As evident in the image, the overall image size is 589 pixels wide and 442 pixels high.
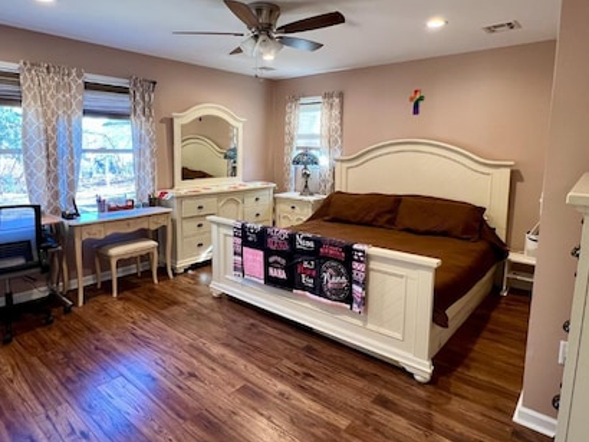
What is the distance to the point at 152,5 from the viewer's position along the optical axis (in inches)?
94.7

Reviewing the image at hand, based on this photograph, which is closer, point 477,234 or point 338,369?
point 338,369

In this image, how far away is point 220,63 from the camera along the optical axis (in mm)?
4191

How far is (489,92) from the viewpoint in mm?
3521

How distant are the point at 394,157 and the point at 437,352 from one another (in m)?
2.25

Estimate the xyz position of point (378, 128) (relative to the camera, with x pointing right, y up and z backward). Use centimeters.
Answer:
(100, 113, -429)

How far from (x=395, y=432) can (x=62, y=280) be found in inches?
123

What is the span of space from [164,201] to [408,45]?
2.97 metres

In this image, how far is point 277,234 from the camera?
2783 mm

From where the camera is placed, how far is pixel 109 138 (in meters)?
3.66

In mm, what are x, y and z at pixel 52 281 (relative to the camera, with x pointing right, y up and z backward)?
(-2257, -550, -3373)

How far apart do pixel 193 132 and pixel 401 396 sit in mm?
3461

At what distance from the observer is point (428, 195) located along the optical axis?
3944 mm

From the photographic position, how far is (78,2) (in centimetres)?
238

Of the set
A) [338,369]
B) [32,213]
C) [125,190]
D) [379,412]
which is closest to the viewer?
[379,412]

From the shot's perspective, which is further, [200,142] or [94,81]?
[200,142]

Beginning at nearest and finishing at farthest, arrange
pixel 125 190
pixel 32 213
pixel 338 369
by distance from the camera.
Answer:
pixel 338 369
pixel 32 213
pixel 125 190

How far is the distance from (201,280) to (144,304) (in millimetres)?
689

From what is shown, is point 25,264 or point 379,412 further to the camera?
point 25,264

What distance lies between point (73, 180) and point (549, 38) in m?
4.51

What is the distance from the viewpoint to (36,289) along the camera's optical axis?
3320 mm

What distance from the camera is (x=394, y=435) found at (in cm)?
189

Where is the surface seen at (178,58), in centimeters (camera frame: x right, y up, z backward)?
(-131, 186, -392)
